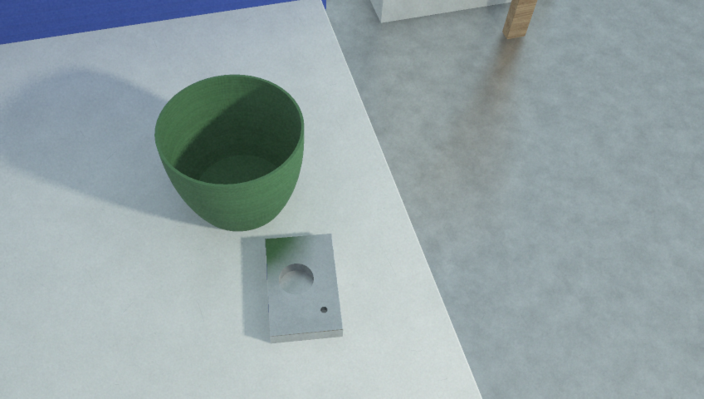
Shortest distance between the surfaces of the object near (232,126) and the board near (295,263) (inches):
0.8 in
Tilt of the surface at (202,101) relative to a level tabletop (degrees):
87°
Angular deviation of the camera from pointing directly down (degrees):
35°
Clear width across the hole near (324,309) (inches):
0.3 in
